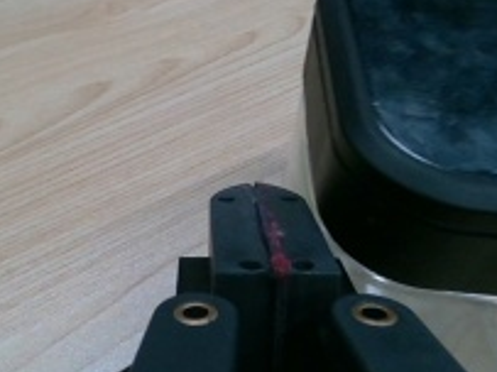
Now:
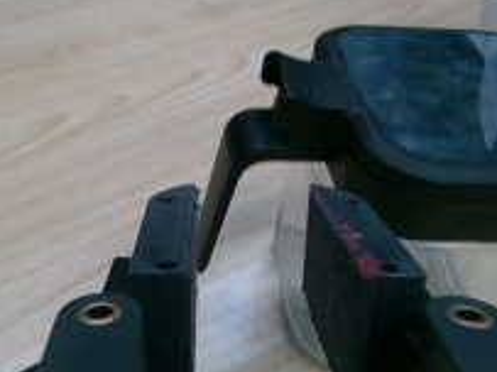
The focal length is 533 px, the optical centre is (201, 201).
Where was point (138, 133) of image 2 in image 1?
[195, 101]
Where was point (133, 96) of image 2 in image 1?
[184, 60]
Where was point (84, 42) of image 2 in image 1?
[122, 1]
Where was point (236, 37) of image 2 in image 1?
out of view
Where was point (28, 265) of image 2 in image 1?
[85, 257]
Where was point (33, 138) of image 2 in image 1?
[76, 108]
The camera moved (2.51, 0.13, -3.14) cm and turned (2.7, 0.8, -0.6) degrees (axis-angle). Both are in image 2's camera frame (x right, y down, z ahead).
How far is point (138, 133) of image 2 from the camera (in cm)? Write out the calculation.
In image 1: (195, 101)
Lens distortion: small
Corrected for the turn = (195, 101) rotated by (-2.7, -0.8, 0.6) degrees = (189, 127)
Disparity in x = 189 - 138 = 51 px
Pixels from centre = 189 - 201 = -12 px
Depth = (focal length * move right - pixels from centre * move ahead) / disparity = (533 * 2.51 - (-12) * (-3.14)) / 51 = (1337.83 - 37.68) / 51 = 1300.15 / 51 = 25.5 cm
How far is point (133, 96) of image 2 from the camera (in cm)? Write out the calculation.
In image 1: (184, 60)
Lens distortion: small
Corrected for the turn = (184, 60) rotated by (-2.7, -0.8, 0.6) degrees = (178, 86)
Disparity in x = 178 - 133 = 45 px
Pixels from centre = 178 - 201 = -23 px
Depth = (focal length * move right - pixels from centre * move ahead) / disparity = (533 * 2.51 - (-23) * (-3.14)) / 45 = (1337.83 - 72.22) / 45 = 1265.61 / 45 = 28.1 cm
